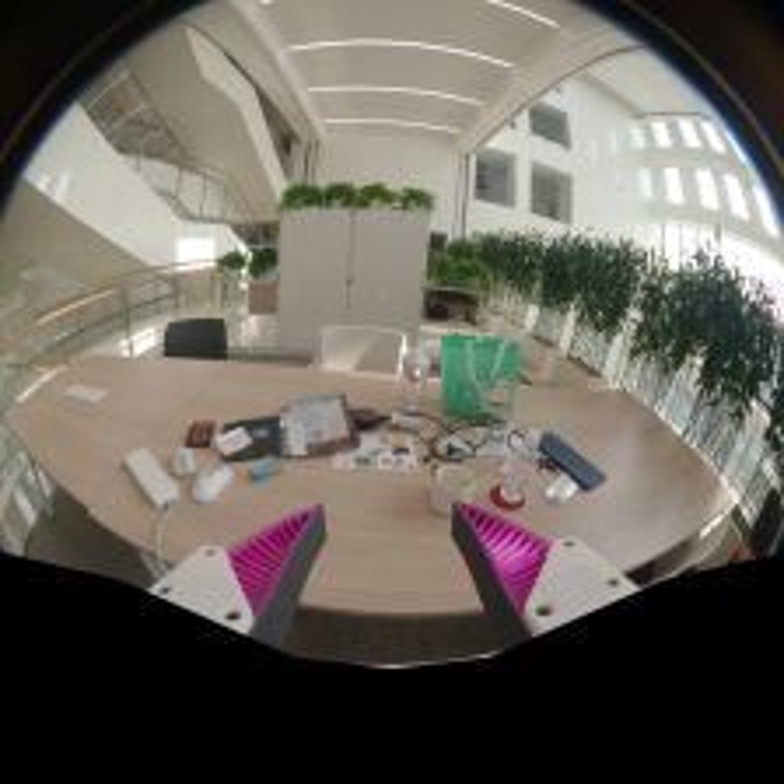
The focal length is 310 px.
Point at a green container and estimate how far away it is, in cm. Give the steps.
Position in the image: (477, 372)
Opposite edges: (442, 378), (516, 378)
Apparent span = 516 - 442 = 74 px
Real span ≈ 23.6 cm
Depth = focal length × real span / apparent span = 310 × 23.6 / 74 = 98.9 cm
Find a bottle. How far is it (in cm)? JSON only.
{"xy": [414, 365], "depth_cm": 90.0}
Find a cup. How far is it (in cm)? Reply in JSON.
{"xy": [446, 491], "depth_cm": 56.9}
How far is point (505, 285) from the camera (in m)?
4.52
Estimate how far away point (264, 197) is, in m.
5.56
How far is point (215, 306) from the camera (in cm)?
461.7
